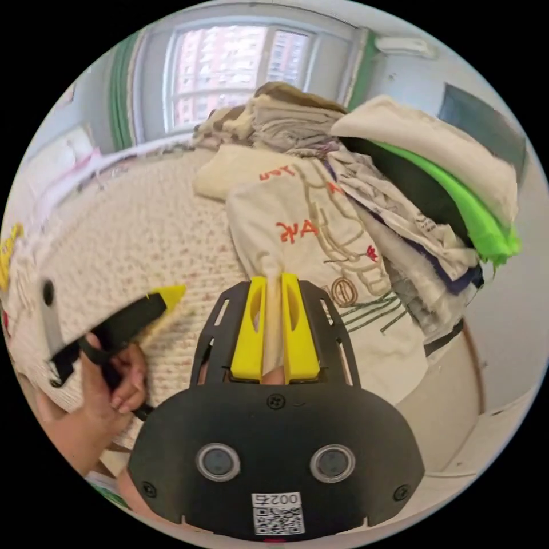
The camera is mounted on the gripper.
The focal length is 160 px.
The distance between the lens and the point at column 365, row 166 is 0.275 meters.
The camera is separated from the point at column 370, row 222 by 0.280 meters.
The estimated depth of the point at column 388, row 201 from the camera is 0.241 meters.
Checking the point at column 416, row 260 against the point at column 278, row 136, the one with less depth is the point at column 416, row 260.
The depth of the point at column 395, row 220 is 0.225 meters.
Along the camera's viewing axis, the point at column 261, row 134 is 0.526 meters out.
The real-world distance between the point at column 370, row 222 and the point at column 278, row 136 is approximately 0.588 meters.
